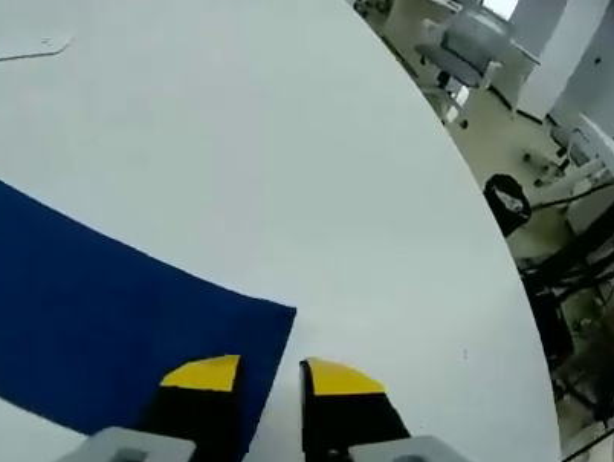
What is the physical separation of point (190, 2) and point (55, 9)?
244mm

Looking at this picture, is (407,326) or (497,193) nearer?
(407,326)

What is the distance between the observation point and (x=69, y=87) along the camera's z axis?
209 millimetres

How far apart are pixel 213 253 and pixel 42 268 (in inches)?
3.69

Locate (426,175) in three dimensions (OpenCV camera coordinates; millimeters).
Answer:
(101, -45, 255)

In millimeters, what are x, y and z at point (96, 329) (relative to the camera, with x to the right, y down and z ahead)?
(-92, 47, 118)

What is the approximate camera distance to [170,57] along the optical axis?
271mm

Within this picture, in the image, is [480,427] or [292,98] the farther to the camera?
[292,98]

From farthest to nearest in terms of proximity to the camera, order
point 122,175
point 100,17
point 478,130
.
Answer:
1. point 478,130
2. point 100,17
3. point 122,175

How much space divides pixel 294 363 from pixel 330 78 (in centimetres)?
28.3

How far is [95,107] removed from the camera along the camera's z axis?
20.2 centimetres

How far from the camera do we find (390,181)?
236 millimetres

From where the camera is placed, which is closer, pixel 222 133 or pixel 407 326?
pixel 407 326

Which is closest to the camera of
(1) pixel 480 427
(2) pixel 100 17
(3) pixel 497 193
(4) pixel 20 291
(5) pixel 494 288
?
(4) pixel 20 291

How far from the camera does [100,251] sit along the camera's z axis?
140mm

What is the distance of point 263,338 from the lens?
141 mm

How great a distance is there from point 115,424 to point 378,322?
135 mm

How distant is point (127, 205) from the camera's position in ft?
0.53

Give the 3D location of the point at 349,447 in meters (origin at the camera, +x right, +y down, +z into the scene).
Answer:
(0.012, 0.051, 0.064)

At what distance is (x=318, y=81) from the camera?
11.93 inches

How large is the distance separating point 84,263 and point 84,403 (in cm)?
7.0

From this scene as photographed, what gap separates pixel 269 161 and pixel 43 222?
0.15 meters

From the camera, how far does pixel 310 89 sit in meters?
0.29
